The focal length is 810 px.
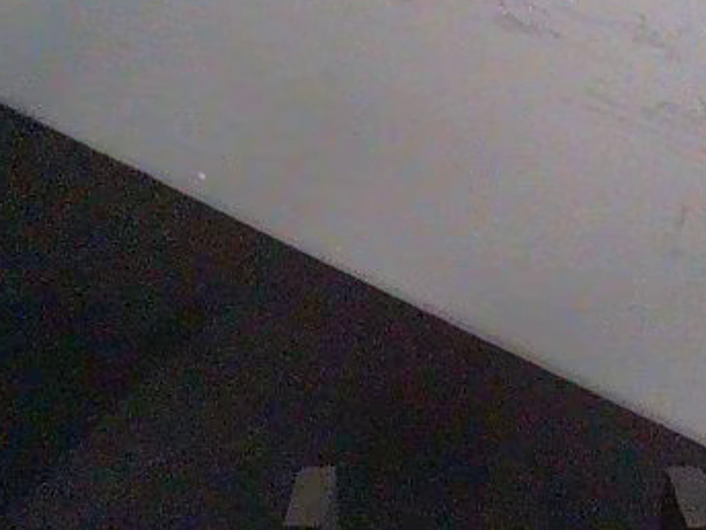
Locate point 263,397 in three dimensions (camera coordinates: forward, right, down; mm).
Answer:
(362, -38, 57)

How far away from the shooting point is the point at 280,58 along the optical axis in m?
0.44

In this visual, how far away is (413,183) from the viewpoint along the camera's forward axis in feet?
1.43

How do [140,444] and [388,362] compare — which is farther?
[388,362]

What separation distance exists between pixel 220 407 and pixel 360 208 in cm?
15.2

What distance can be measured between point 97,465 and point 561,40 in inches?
10.67

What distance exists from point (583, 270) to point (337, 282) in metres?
0.13

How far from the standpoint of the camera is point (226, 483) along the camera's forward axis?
31.7 centimetres

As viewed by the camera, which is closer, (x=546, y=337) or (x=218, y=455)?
(x=218, y=455)

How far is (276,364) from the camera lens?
0.38 meters

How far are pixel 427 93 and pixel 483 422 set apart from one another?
16.8cm

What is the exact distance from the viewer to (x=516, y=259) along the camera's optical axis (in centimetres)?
43.1

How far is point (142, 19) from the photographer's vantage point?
18.28 inches

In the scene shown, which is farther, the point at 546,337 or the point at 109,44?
the point at 109,44

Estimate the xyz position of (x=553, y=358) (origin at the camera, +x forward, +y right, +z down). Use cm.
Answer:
(44.6, 11.3, 5.3)

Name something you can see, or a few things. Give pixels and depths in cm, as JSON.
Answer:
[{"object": "grey wall", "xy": [528, 54], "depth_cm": 38.5}]

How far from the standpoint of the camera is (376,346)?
1.359 ft

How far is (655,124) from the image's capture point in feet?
1.23
